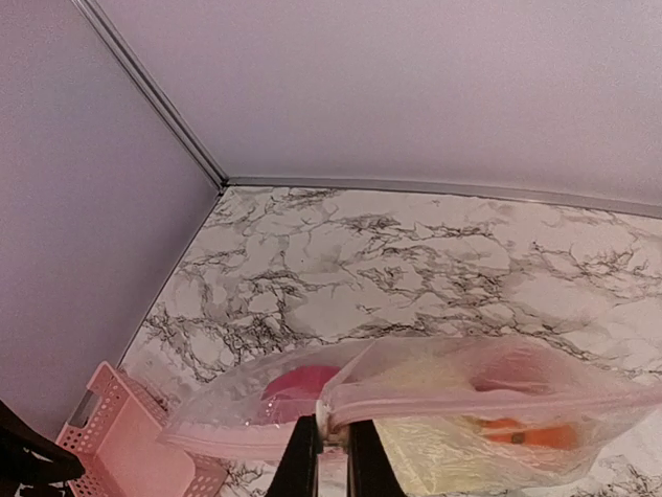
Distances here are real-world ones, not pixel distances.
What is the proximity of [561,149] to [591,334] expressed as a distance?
25.2 centimetres

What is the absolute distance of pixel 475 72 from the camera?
0.393 m

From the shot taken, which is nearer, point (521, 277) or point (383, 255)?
point (521, 277)

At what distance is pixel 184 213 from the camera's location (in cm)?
79.9

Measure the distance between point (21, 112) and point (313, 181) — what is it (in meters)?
0.587

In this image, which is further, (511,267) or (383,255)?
(383,255)

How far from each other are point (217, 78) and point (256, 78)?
0.091 meters

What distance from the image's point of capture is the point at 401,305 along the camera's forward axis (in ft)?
1.531

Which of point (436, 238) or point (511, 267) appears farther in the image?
point (436, 238)

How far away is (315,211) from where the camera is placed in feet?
2.091

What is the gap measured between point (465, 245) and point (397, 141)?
197 millimetres

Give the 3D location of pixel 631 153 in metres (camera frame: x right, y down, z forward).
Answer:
(0.407, -0.127, 0.358)

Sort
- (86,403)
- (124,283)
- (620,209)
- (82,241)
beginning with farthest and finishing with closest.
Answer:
1. (124,283)
2. (82,241)
3. (86,403)
4. (620,209)

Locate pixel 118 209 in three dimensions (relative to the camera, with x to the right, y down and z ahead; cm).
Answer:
(-43.9, -8.0, 65.4)

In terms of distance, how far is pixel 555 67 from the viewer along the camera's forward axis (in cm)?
33.2

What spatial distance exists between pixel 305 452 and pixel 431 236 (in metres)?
0.470

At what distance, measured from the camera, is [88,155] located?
57.9cm

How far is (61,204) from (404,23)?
64.9cm

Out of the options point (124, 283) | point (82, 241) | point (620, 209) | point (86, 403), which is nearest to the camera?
point (620, 209)

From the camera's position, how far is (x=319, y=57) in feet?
1.551

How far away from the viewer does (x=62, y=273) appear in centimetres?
55.4

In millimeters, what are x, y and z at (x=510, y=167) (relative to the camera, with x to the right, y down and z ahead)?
(273, -121, 491)

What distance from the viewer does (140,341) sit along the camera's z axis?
2.025 feet
